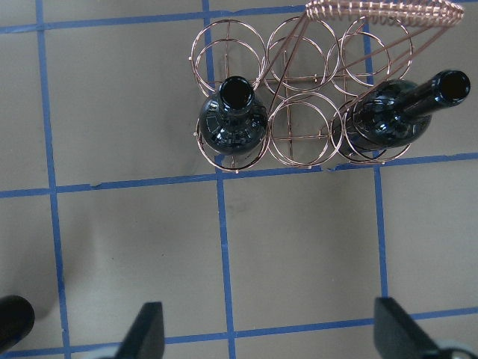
1. To center the bottle at [233, 116] on the gripper's axis, what sideways and vertical motion is required? Reply in plain English.
0.018 metres to the left and 0.099 metres up in the gripper's own frame.
2. What is the forward (approach-axis) distance from the jaw tips to the bottle at [233, 116]? Reply in plain English.
Roughly 0.132 metres ahead of the tips.
